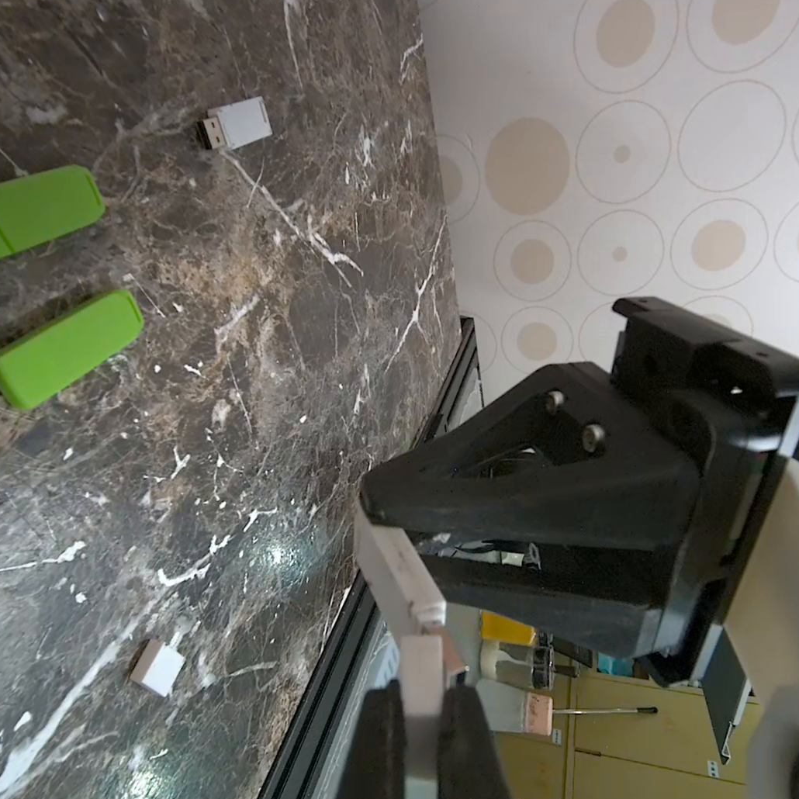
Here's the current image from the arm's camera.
Getting the TCP in line with the cover seen at x=421, y=674 takes 0.1 centimetres to the right and 0.9 centimetres up.
